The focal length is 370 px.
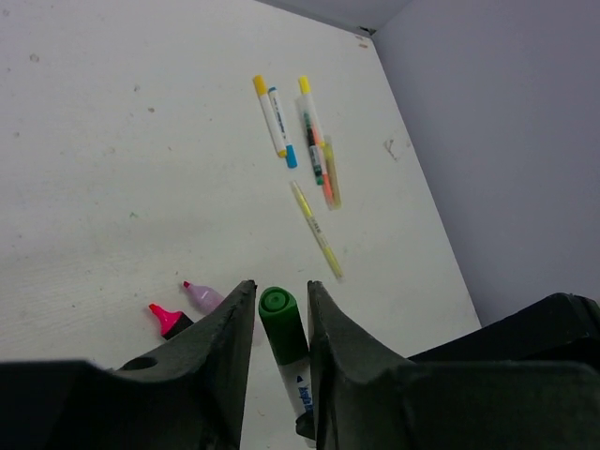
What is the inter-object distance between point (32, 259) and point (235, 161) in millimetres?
233

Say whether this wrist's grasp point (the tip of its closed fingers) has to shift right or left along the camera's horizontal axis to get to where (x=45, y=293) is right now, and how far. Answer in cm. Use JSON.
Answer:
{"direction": "left", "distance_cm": 19.9}

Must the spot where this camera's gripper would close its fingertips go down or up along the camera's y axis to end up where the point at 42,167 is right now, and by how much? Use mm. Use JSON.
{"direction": "up", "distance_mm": 77}

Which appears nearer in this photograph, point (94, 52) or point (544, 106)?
point (94, 52)

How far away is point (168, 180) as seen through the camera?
0.385 meters

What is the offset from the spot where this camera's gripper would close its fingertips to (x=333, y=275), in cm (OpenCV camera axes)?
(4.5, 4.0, 34.8)

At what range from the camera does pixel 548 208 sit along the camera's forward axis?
647mm

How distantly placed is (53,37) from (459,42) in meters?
0.684

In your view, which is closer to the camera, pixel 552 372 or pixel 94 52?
pixel 552 372

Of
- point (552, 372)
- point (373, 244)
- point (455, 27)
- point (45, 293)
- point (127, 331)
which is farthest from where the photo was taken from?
point (455, 27)

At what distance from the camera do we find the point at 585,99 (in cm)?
59.1

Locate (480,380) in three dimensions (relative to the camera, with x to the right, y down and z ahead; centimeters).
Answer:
(1.6, 1.4, 3.3)

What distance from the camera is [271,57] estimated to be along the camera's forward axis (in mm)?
551

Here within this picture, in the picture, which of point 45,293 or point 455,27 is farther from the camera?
point 455,27

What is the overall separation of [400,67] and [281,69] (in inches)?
14.67

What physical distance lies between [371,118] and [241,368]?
0.642 m

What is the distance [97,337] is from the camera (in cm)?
30.2

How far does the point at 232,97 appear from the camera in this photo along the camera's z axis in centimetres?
47.8

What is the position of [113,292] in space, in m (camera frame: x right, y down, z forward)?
(-0.169, 0.057, 0.320)

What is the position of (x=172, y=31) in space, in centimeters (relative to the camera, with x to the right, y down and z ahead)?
(-16.5, -24.3, 44.7)

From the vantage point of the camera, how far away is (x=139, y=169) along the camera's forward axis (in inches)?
14.50

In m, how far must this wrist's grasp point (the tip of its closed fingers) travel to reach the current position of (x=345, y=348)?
0.068

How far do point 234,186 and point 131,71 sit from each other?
166 millimetres

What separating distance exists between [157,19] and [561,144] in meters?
0.656

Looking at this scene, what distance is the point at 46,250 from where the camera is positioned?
0.975 feet

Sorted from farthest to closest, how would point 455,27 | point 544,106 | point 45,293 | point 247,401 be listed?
point 455,27 → point 544,106 → point 247,401 → point 45,293

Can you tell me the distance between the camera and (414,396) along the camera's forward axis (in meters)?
0.034
